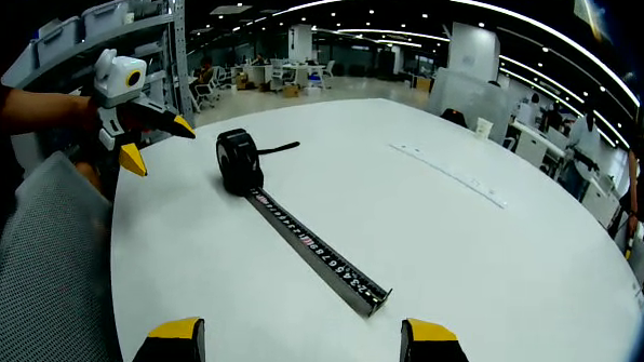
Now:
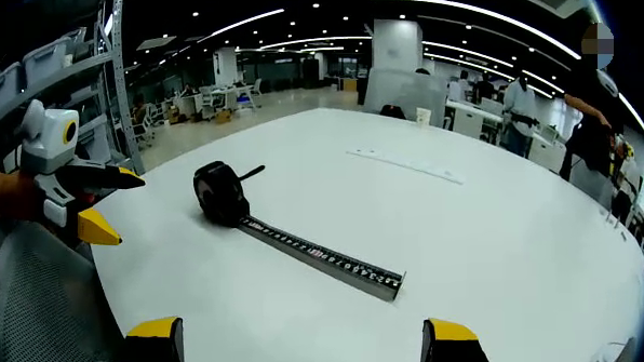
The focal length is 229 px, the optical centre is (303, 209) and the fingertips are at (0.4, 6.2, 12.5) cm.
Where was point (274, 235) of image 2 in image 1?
[276, 212]
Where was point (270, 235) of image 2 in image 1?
[272, 211]
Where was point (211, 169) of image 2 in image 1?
[230, 135]
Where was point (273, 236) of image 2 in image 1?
[274, 212]
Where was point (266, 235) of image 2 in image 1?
[268, 210]
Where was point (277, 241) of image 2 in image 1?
[275, 219]
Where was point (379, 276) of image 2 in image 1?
[362, 284]
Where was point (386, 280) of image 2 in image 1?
[367, 292]
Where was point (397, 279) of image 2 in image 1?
[380, 295]
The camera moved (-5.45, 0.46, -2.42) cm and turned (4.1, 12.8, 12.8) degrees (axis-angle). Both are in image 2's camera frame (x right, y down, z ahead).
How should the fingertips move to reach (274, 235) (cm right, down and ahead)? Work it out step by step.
Same point in image 1: (276, 212)
Lens distortion: small
With the camera's turn undone = (276, 212) rotated by (-4.1, -12.8, -12.8) degrees = (225, 241)
Disparity in x = 225 - 274 = -49 px
Pixels from centre = 225 - 303 = -78 px
Depth = (focal length * move right - pixels from centre * move ahead) / disparity = (229 * (-5.45) - (-78) * (-2.42)) / (-49) = (-1248.05 - 188.76) / (-49) = -1436.81 / (-49) = 29.3 cm
Right of the camera = (x - centre x) * depth / focal length = (274 - 303) * 29.3 / 229 = -3.7 cm
Down from the camera = (y - centre y) * depth / focal length = (235 - 209) * 29.3 / 229 = 3.3 cm
Offset = (right, down, depth) - fingertips = (-3.7, 3.3, 29.3) - (0.4, 6.2, 12.5) = (-4.1, -2.9, 16.8) cm
Is that point where the fingertips would close? no
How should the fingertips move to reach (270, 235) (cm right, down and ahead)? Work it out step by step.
Same point in image 1: (272, 211)
Lens distortion: small
With the camera's turn undone = (272, 211) rotated by (-4.1, -12.8, -12.8) degrees = (221, 241)
Disparity in x = 221 - 270 = -49 px
Pixels from centre = 221 - 303 = -82 px
Depth = (focal length * move right - pixels from centre * move ahead) / disparity = (229 * (-5.45) - (-82) * (-2.42)) / (-49) = (-1248.05 - 198.44) / (-49) = -1446.49 / (-49) = 29.5 cm
Right of the camera = (x - centre x) * depth / focal length = (270 - 303) * 29.5 / 229 = -4.3 cm
Down from the camera = (y - centre y) * depth / focal length = (235 - 209) * 29.5 / 229 = 3.3 cm
Offset = (right, down, depth) - fingertips = (-4.3, 3.3, 29.5) - (0.4, 6.2, 12.5) = (-4.7, -2.9, 17.0) cm
Is that point where the fingertips would close? no
